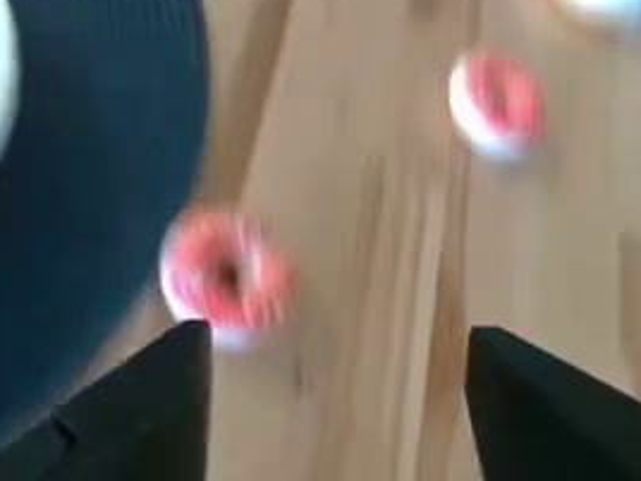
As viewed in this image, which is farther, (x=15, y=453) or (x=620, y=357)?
(x=620, y=357)

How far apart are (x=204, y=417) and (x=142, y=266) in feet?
0.600

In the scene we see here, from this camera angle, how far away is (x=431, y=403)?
11.98 inches

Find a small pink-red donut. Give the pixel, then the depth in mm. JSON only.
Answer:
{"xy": [228, 271], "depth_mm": 271}

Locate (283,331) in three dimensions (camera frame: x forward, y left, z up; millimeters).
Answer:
(289, 14, -34)

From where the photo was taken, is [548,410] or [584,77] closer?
[548,410]

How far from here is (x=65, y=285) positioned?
10.17 inches

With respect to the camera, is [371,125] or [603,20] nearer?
[371,125]

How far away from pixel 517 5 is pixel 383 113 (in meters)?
0.127

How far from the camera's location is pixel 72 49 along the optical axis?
11.56 inches

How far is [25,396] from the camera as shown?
240 mm

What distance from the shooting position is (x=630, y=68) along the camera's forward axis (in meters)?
0.445

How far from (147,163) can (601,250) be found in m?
0.221

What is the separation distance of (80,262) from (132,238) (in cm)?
2.1

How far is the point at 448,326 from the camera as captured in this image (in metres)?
0.322

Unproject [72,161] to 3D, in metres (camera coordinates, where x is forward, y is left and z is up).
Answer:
(0.276, 0.090, 0.029)

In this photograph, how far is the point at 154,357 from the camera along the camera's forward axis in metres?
0.092

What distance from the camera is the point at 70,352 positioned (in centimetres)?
25.1
